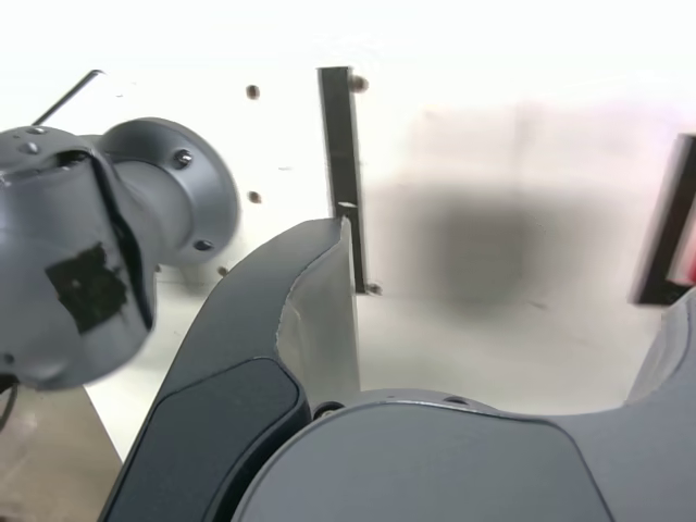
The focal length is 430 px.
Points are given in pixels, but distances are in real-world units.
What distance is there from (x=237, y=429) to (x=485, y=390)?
29.9 cm

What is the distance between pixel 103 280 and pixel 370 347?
7.60 inches

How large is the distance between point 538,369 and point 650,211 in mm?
130

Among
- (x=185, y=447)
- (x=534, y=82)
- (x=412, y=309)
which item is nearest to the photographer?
(x=185, y=447)

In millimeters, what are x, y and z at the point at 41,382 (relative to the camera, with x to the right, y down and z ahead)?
(-144, 57, 200)

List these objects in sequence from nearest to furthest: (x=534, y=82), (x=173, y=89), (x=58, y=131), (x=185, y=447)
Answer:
1. (x=185, y=447)
2. (x=58, y=131)
3. (x=534, y=82)
4. (x=173, y=89)

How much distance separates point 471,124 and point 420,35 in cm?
5.4

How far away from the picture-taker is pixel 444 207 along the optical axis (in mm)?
261

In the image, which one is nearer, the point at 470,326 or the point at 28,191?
the point at 28,191

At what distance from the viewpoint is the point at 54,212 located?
17.9 cm

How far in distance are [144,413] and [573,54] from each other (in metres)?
0.47

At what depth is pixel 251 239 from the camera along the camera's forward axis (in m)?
0.30

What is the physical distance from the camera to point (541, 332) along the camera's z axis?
29.0cm

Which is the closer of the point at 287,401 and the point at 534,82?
the point at 287,401

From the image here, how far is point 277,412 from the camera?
0.07 metres

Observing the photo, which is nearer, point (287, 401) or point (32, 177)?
point (287, 401)

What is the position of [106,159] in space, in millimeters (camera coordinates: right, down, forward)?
(-116, -50, 204)

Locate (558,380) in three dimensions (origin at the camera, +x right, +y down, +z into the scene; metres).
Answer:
(0.156, 0.086, 0.307)

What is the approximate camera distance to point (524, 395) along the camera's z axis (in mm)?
320

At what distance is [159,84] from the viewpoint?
0.847 ft

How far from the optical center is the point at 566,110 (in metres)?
0.22

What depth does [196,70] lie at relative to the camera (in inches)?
9.83

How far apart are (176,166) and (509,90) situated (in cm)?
19.7
